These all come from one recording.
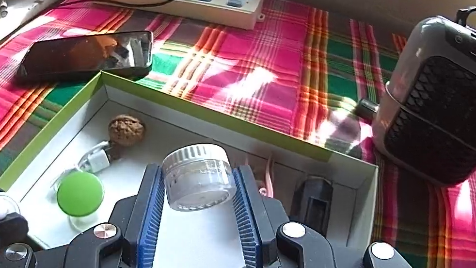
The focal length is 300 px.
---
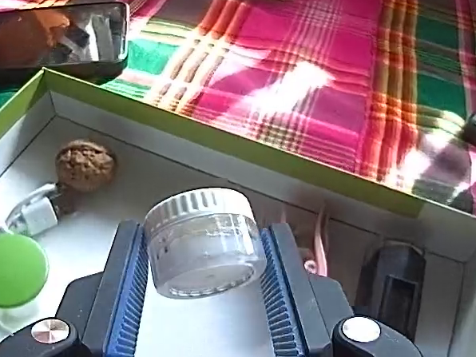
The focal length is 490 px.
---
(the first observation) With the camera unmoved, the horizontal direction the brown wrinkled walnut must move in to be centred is right.
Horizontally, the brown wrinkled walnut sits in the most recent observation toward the left.
